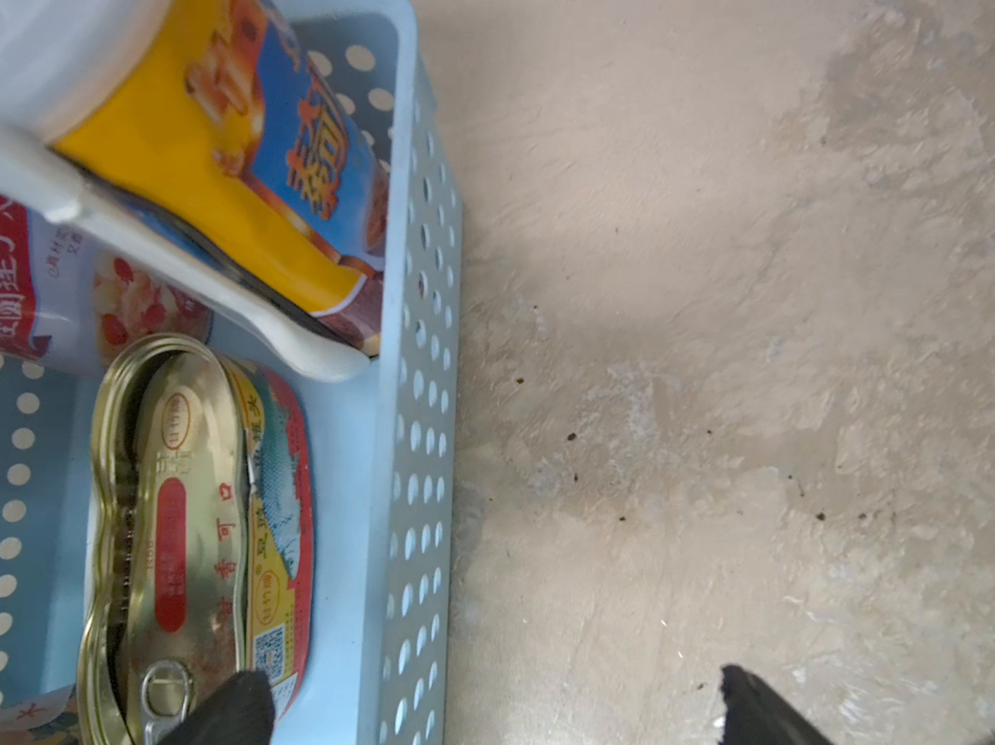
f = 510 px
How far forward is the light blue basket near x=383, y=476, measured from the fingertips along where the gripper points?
About 46 millimetres.
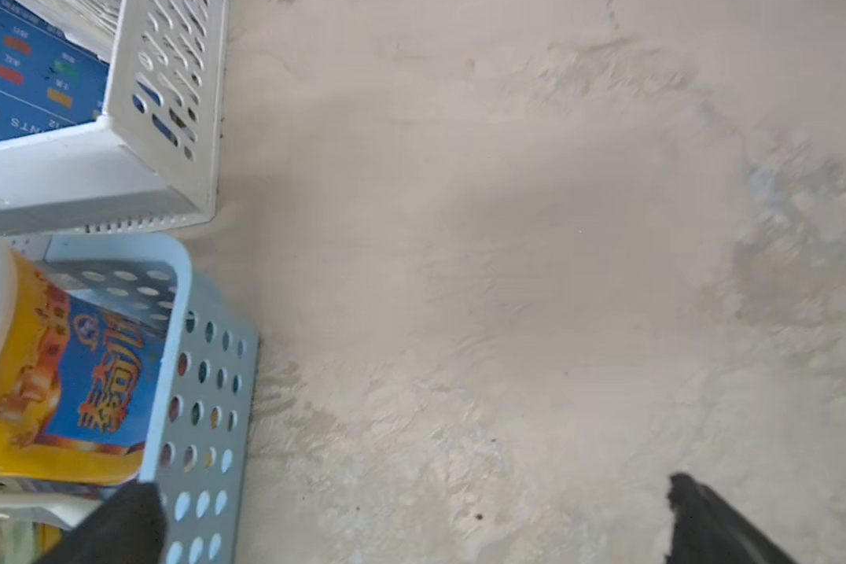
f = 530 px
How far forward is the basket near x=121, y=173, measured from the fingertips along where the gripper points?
About 173 millimetres.
